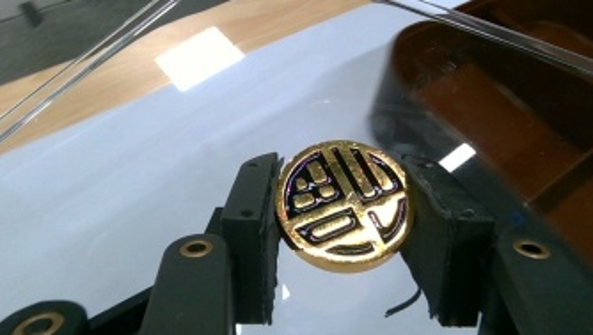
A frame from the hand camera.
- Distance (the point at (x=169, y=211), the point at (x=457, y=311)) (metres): 0.196
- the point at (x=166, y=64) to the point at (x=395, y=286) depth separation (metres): 0.094
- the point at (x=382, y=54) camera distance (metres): 0.327
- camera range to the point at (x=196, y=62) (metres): 0.314
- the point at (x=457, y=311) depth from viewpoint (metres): 0.076
